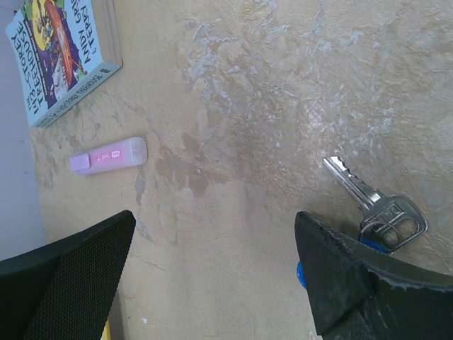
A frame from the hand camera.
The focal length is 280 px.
<question>If the silver key at column 384, row 212 and the book at column 65, row 40 were swept rightward together in the camera's view, which of the silver key at column 384, row 212 or the book at column 65, row 40 would be at the back, liable to be bumped from behind?</question>
<answer>the book</answer>
<question>If the image is rotated 180 degrees, which side of the pink marker at column 128, row 152 does the silver key at column 384, row 212 end up on: left or right?</question>
<answer>left</answer>
<question>Advising a photographer using on-camera flash on two matching objects: which risks being underexposed, the pink marker at column 128, row 152 or the silver key at column 384, row 212?</question>
<answer>the pink marker</answer>
<question>If the camera turned toward the book at column 65, row 40 and badly overshot, from which edge of the view would the book at column 65, row 40 leave, left or right?</question>
<answer>right</answer>
<question>In top-left-origin pixel coordinates, would checking whether the y of the silver key at column 384, row 212 exceeds the y of the book at column 65, row 40 return true?</question>
<answer>yes</answer>
